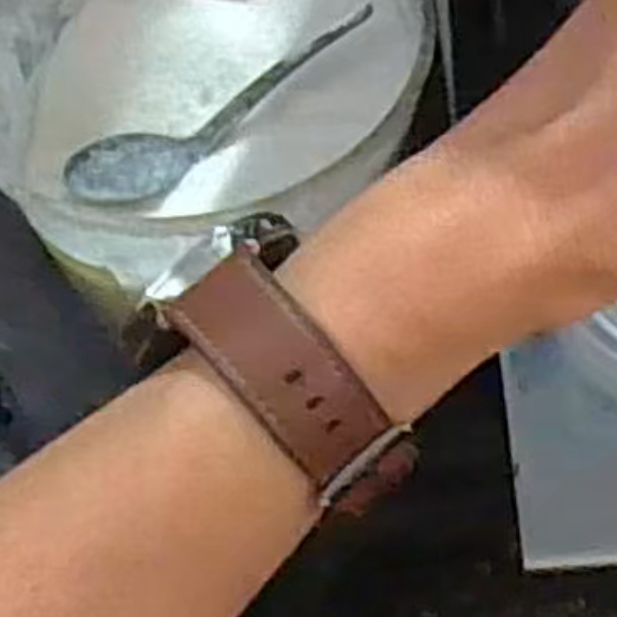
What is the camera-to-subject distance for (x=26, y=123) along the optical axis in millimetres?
562

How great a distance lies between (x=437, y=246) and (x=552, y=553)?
232 millimetres

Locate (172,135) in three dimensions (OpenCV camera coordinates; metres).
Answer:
(-0.066, -0.085, 0.560)

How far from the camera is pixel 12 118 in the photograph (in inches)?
21.71

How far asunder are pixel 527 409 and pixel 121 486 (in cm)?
25.9

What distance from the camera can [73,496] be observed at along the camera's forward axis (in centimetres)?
21.8

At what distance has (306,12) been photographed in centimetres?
55.6

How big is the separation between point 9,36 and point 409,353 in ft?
1.280

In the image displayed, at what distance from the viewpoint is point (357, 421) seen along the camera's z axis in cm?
22.2

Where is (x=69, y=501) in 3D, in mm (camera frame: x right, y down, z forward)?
(-45, 36, 218)

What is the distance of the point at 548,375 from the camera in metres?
0.451

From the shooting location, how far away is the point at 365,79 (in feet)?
1.808

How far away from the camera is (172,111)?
56.7 centimetres

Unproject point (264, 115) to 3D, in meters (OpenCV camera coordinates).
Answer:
(-0.020, -0.090, 0.532)

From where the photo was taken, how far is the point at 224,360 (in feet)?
0.715
